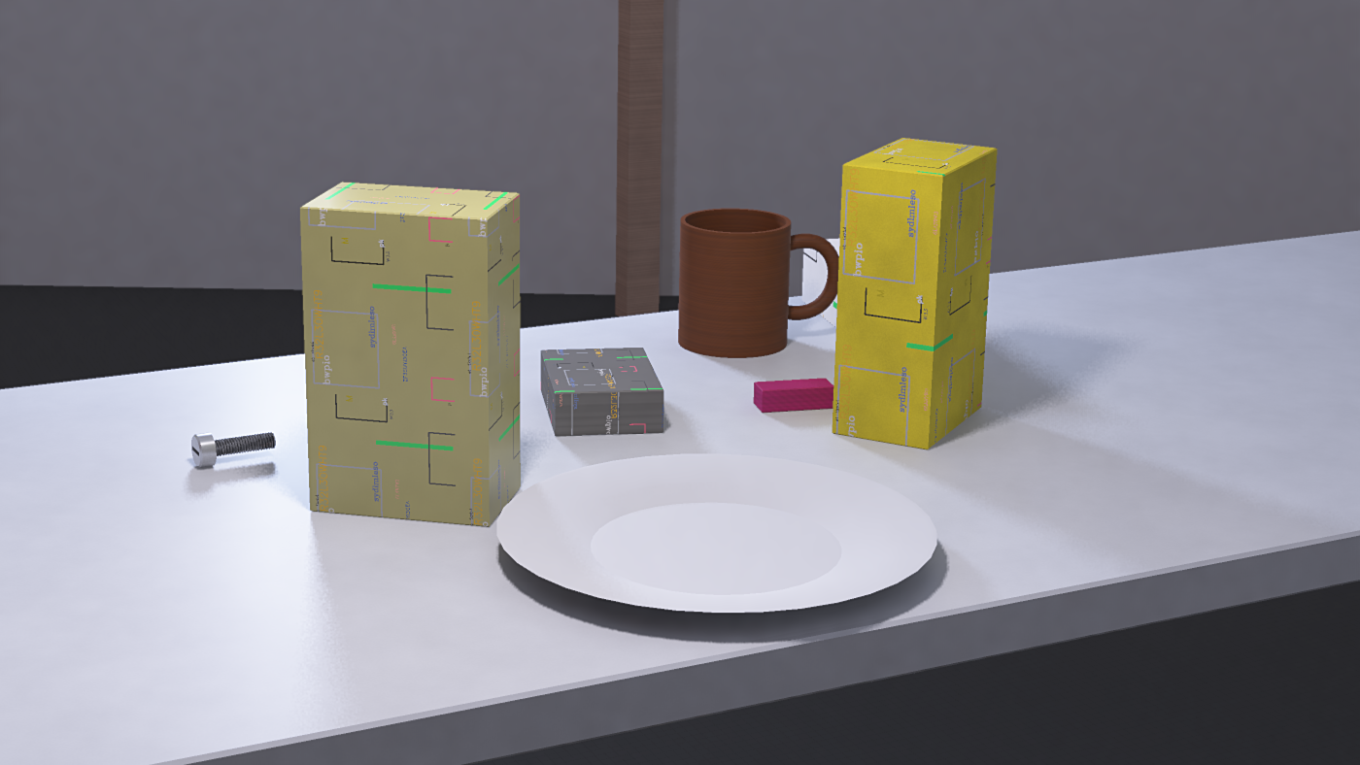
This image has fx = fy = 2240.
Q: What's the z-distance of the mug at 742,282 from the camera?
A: 1.47 m
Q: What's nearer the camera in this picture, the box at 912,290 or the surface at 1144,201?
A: the box at 912,290
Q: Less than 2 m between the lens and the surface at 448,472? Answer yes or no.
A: yes
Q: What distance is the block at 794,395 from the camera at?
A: 1.38 m
